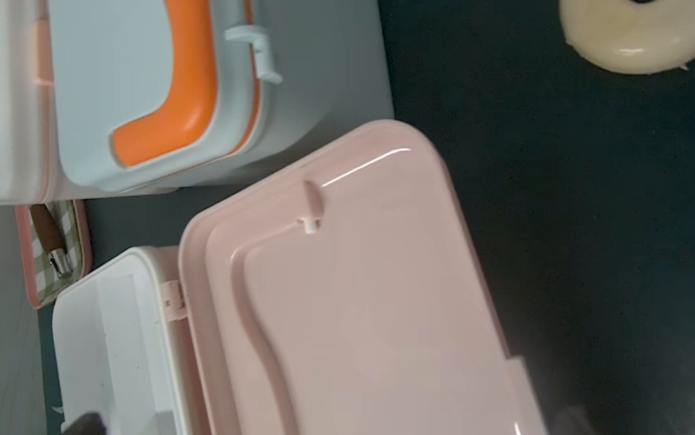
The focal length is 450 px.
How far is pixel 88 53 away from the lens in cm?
24.1

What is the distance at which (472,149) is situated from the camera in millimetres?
275

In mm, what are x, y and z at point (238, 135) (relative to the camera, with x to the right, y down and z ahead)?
(-50, -35, 201)

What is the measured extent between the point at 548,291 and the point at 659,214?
2.47 inches

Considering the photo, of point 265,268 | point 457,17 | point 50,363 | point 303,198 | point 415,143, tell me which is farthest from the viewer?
point 50,363

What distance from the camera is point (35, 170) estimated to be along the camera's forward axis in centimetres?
34.0

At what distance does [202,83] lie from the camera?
18.7cm

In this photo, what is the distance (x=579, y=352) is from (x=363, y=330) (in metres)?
0.118

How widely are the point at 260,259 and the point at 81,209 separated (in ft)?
1.508

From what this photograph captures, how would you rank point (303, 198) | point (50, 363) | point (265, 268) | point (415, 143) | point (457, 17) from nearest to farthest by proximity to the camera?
point (415, 143), point (303, 198), point (265, 268), point (457, 17), point (50, 363)

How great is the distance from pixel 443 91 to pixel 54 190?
313mm

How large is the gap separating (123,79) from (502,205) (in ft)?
0.709

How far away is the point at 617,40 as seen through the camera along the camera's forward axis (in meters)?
0.206

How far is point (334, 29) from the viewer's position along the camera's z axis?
256 mm

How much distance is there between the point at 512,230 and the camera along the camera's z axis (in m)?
0.265

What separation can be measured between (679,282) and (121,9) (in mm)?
298

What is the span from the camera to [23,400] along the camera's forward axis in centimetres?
71.2

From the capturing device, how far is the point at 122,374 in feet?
1.055

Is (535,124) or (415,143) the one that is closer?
(415,143)

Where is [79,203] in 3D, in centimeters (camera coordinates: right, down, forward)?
(-36.2, -1.9, 58.8)

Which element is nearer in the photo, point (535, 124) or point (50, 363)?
point (535, 124)

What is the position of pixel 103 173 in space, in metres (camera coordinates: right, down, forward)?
(-0.133, -0.023, 0.237)

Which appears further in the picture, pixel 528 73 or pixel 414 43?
pixel 414 43
